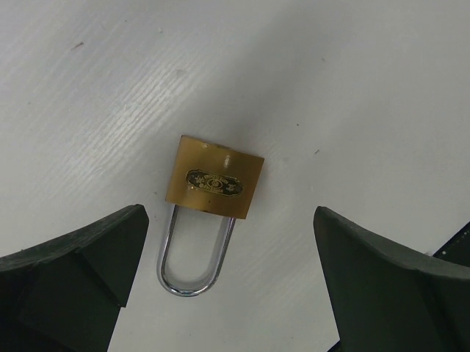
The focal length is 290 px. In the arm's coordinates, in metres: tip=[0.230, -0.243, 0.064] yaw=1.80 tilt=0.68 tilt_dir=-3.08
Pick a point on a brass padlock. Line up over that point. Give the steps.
Brass padlock: pixel (214, 177)
Where the gripper would land: (223, 190)
Offset right in the picture: about -0.005 m
Offset up in the picture: about 0.008 m
Picture right, in the arm's axes = (cos(yaw), sin(yaw)) = (cos(1.80), sin(1.80)) = (-0.227, 0.974)
Picture up, in the arm's axes = (-sin(yaw), cos(yaw)) = (-0.974, -0.227)
Move = offset right * picture right + offset up * picture up = -0.005 * (-0.227, 0.974) + 0.008 * (-0.974, -0.227) = (-0.007, -0.007) m
Goal = tip + move = (0.230, -0.243) + (-0.007, -0.007) = (0.223, -0.250) m
Distance to move = sqrt((-0.007)^2 + (-0.007)^2) = 0.010 m
Lined up before moving (within 0.02 m)? 0.010 < 0.02, so yes
